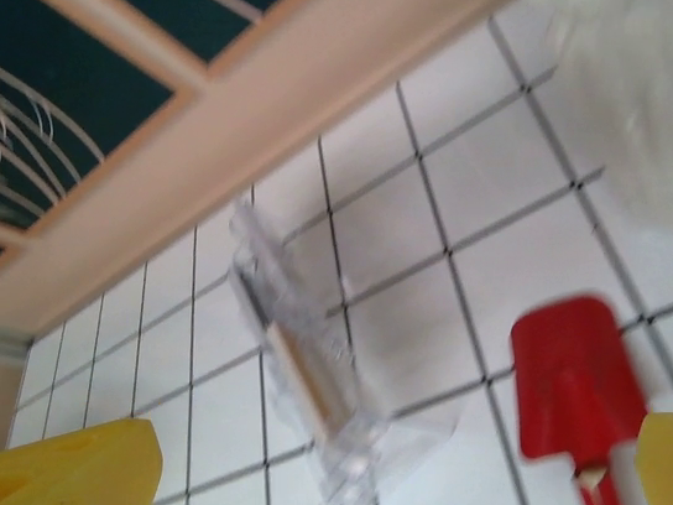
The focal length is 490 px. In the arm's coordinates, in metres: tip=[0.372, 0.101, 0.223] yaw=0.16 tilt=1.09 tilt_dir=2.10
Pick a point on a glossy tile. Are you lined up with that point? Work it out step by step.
Glossy tile: pixel (500, 166)
Going straight down, the gripper lands at: (625, 492)
Offset right in the picture ≈ -0.039 m
Offset up in the picture ≈ 0.224 m
Picture right, in the arm's axes = (cos(yaw), sin(yaw)) = (cos(0.16), sin(0.16)) = (0.987, 0.159)
Picture up, in the arm's axes = (-sin(yaw), cos(yaw)) = (-0.159, 0.987)
Move = offset right × picture right + offset up × picture up = -0.039 × (0.987, 0.159) + 0.224 × (-0.159, 0.987) = (-0.074, 0.215) m
Goal = tip + move = (0.372, 0.101) + (-0.074, 0.215) = (0.298, 0.316) m
Distance to move = √((-0.074)² + 0.215²) = 0.227 m
Lined up (within 0.02 m)? 0.227 ≥ 0.02, so no
